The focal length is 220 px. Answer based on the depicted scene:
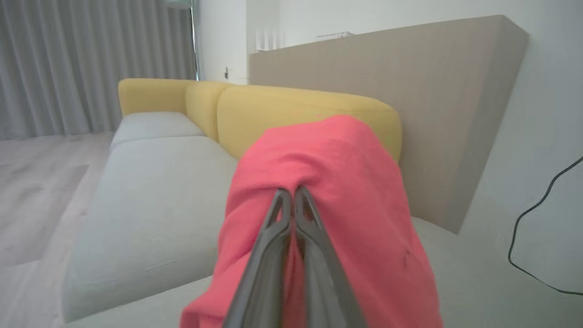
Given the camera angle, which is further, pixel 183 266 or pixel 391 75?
pixel 391 75

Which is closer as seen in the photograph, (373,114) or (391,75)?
(373,114)

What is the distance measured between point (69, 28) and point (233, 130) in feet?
9.306

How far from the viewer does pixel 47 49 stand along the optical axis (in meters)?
2.269

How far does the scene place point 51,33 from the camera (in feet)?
7.362

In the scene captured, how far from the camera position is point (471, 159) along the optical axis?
0.645 m

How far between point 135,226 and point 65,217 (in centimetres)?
99.4

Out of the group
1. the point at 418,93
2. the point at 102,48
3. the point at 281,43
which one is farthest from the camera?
the point at 102,48

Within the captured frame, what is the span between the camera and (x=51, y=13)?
2.188m

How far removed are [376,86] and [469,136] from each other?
0.342m

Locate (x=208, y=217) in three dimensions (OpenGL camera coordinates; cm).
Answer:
(-21.8, -11.6, -58.5)

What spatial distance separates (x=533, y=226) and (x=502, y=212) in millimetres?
94

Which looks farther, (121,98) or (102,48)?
(102,48)

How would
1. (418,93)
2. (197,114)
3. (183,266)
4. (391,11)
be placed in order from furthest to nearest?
(197,114) → (391,11) → (418,93) → (183,266)

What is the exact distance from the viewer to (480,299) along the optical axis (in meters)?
0.373

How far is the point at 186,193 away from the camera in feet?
2.222

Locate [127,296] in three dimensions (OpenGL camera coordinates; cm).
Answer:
(-32.5, -24.3, -42.6)

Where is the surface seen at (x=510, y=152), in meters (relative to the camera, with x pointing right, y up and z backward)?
(0.706, 0.070, -0.689)

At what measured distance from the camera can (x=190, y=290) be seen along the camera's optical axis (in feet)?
1.276

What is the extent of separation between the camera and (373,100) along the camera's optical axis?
0.649 meters

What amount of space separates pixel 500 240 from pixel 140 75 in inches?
146.72

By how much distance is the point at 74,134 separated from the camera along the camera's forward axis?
2.633 meters

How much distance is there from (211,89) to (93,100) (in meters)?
2.236
